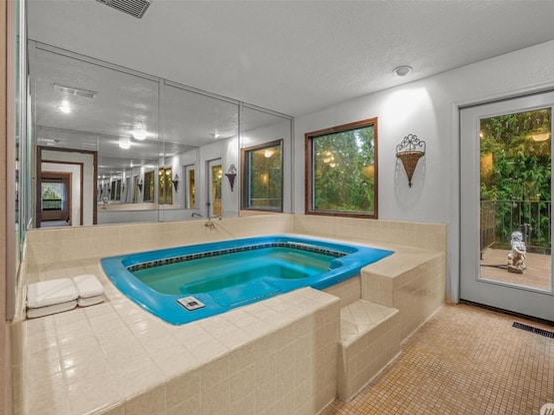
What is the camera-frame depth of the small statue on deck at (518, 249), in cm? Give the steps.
Edges: (518, 230), (516, 272)
Physical size across the line of sight ~ 39.6 cm
Size in the image = sqrt((518 - 516)**2 + (272 - 230)**2) = 42 px
Focal length ~ 270 px
Distance from the camera = focal length * physical size / size in the image = 270 * 39.6 / 42 = 254.6 cm
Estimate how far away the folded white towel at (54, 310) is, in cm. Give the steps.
Edges: (25, 314), (77, 305)
Physical size across the line of sight ~ 26.5 cm
Size in the image = sqrt((77 - 25)**2 + (314 - 305)**2) = 53 px
Distance from the camera = focal length * physical size / size in the image = 270 * 26.5 / 53 = 135.0 cm
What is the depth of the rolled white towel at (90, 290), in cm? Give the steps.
Edges: (86, 274), (92, 305)
Physical size across the line of sight ~ 17.5 cm
Size in the image = sqrt((92 - 86)**2 + (305 - 274)**2) = 32 px
Distance from the camera = focal length * physical size / size in the image = 270 * 17.5 / 32 = 147.7 cm
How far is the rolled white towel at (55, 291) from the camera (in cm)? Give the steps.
Edges: (26, 300), (77, 290)
Physical size across the line of sight ~ 27.4 cm
Size in the image = sqrt((77 - 26)**2 + (300 - 290)**2) = 52 px
Distance from the camera = focal length * physical size / size in the image = 270 * 27.4 / 52 = 142.3 cm
